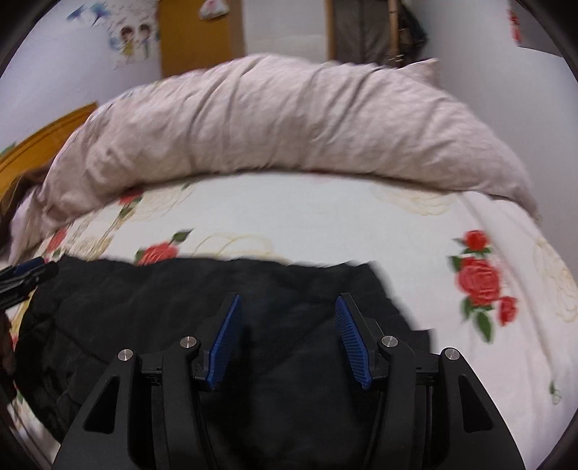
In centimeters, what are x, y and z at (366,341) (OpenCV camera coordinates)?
(3.1, 3.9, 7.9)

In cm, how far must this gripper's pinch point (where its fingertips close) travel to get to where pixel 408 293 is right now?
19.5

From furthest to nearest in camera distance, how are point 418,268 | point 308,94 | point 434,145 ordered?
point 308,94 > point 434,145 > point 418,268

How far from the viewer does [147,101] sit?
435 mm

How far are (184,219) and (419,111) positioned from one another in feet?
1.77

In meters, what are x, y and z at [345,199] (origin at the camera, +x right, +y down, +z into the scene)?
(0.112, -0.084, 0.415)

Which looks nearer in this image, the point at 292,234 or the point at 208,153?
the point at 292,234

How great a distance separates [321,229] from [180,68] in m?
2.43

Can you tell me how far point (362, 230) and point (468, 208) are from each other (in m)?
0.24

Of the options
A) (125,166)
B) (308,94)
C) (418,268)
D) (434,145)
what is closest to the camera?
(418,268)

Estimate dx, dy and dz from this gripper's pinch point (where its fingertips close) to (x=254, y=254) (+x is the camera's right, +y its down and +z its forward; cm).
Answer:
(-4.9, -2.0, 19.4)

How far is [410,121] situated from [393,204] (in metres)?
0.18

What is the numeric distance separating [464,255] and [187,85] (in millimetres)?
751

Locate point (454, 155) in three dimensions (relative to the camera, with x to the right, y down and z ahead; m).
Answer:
(0.334, -0.174, 0.325)

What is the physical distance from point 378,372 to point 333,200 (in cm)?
38.0

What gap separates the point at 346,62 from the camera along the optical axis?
1936 mm

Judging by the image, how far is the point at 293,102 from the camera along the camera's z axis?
418 mm

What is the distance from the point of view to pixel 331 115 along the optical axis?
1.380 ft

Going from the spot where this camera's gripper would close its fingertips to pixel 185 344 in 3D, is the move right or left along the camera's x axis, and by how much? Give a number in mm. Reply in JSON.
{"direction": "left", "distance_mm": 41}

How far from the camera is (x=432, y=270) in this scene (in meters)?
0.27

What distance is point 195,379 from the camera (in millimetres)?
60

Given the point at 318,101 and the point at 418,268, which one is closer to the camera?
the point at 418,268

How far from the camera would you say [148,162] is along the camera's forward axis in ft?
1.56

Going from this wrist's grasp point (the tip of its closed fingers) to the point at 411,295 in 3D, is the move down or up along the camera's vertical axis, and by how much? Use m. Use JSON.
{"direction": "down", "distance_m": 0.030}

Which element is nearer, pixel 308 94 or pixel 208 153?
pixel 308 94

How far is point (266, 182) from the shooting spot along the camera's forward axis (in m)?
0.49

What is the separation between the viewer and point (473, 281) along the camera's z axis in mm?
231
